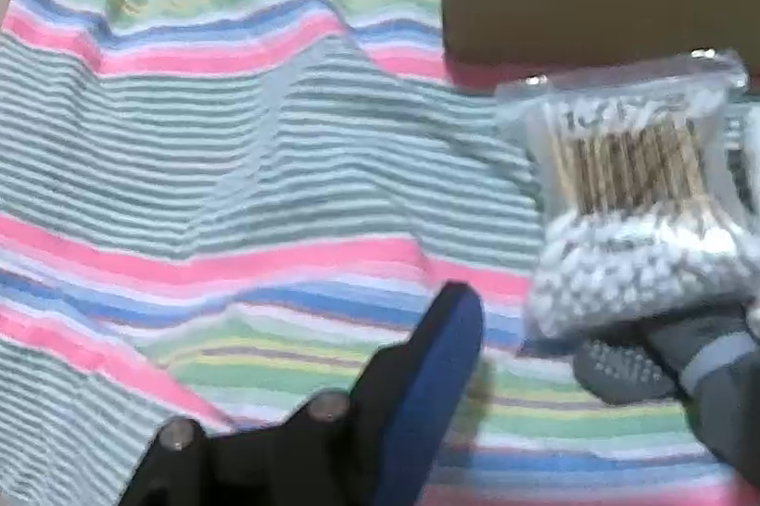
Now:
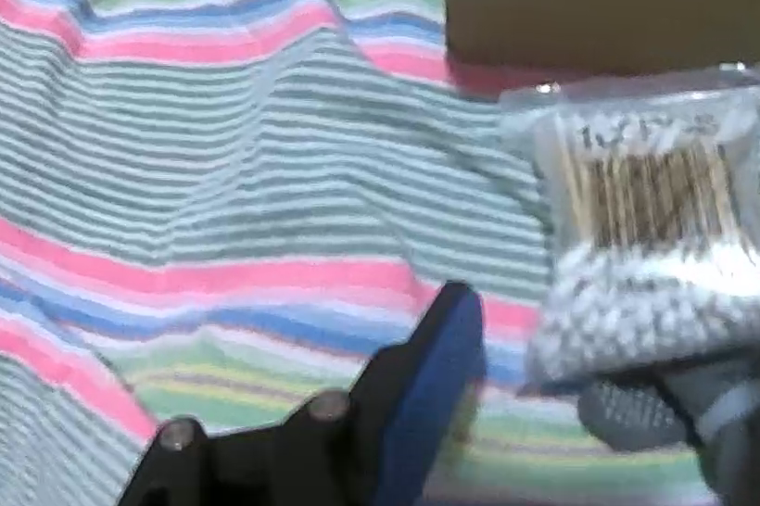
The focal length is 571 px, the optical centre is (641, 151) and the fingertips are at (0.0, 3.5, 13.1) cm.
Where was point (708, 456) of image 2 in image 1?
[693, 408]
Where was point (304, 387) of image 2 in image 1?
[326, 353]
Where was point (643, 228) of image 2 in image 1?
[621, 197]
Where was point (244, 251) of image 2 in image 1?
[264, 239]
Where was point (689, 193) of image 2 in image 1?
[661, 165]
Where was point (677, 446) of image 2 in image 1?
[665, 400]
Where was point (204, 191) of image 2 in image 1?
[225, 188]
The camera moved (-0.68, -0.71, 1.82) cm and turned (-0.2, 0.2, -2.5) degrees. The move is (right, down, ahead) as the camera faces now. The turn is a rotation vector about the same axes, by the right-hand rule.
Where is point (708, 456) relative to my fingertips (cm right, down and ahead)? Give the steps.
Same point in image 1: (693, 408)
Lens distortion: too large to triangulate
Depth by eye ≈ 13.8 cm
Right of the camera ≈ 1.8 cm
Down from the camera ≈ 8.3 cm
Offset = (right, down, depth) − fingertips = (1.8, 8.3, 13.8) − (0.0, 3.5, 13.1) = (1.8, 4.8, 0.7) cm
Is that point where the fingertips would close? no
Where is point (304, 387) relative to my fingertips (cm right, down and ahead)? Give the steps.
Same point in image 1: (326, 353)
Lens distortion: too large to triangulate
Depth by eye ≈ 11.2 cm
Right of the camera ≈ -8.2 cm
Down from the camera ≈ 5.7 cm
Offset = (right, down, depth) − fingertips = (-8.2, 5.7, 11.2) − (0.0, 3.5, 13.1) = (-8.2, 2.2, -1.9) cm
Is that point where the fingertips would close? no
